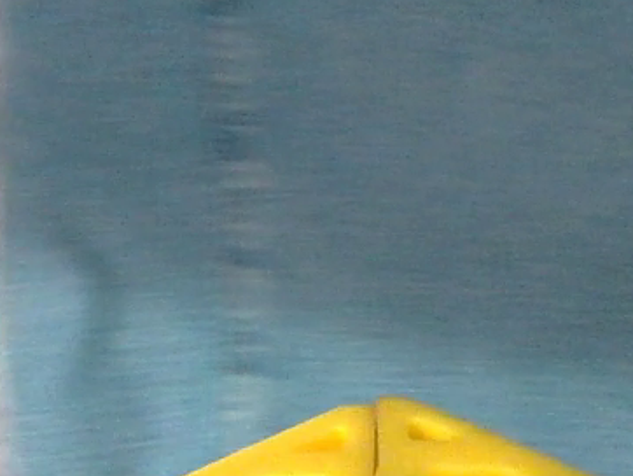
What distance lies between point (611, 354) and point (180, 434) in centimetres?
16.5

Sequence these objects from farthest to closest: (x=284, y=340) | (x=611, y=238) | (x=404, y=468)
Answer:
(x=284, y=340)
(x=611, y=238)
(x=404, y=468)

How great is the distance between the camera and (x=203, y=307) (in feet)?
0.93

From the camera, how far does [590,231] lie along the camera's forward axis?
237mm

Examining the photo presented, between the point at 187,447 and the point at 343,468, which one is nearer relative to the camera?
the point at 343,468

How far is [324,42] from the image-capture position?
0.900ft

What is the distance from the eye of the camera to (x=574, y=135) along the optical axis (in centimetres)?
23.8

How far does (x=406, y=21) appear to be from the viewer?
26.2 centimetres

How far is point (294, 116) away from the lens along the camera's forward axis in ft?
0.91

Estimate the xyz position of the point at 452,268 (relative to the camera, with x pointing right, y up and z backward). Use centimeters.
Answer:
(5.1, -1.1, -25.5)

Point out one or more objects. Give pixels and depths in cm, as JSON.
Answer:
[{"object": "trousers", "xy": [507, 107], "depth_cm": 24.6}]

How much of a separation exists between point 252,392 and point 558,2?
0.619ft

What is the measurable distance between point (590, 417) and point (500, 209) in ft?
0.26

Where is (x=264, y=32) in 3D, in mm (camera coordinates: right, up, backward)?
(-21, 86, -281)

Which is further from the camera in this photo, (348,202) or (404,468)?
(348,202)

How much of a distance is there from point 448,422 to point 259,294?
19.8 centimetres

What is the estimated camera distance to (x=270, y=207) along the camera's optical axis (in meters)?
0.28

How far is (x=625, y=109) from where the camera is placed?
231 millimetres
